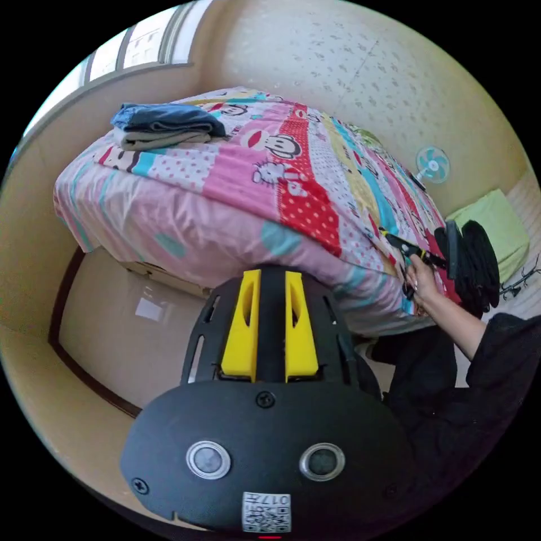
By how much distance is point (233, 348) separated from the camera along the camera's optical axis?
0.223ft

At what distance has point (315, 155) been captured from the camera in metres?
0.336

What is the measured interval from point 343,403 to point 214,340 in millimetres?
63

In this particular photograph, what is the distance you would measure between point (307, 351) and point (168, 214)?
0.749 feet

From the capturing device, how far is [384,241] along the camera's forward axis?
0.273 metres

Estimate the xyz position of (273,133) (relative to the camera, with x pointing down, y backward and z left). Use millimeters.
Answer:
(-405, -343, 2)

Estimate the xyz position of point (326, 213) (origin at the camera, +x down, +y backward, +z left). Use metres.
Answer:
(-0.097, -0.229, -0.082)

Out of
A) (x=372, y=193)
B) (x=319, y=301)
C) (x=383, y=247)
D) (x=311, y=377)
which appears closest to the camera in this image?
(x=311, y=377)

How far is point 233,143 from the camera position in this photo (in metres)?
0.266

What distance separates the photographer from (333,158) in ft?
1.205

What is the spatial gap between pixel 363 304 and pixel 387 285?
0.184 ft

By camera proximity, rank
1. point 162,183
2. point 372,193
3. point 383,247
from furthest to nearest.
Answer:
point 372,193, point 383,247, point 162,183

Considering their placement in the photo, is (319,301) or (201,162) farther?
(201,162)

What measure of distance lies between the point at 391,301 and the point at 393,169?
0.956 m

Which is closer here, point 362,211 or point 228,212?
point 228,212

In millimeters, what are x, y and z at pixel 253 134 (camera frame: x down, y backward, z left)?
(-365, -311, 51)

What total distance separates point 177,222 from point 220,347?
19.0 centimetres

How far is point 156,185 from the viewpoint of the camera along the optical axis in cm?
16.9

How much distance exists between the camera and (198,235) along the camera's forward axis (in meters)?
0.195

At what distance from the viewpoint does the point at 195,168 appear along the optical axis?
0.621ft

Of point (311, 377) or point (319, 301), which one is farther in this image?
point (319, 301)

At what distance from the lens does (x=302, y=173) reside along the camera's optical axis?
269 mm

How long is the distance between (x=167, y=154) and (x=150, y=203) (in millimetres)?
111
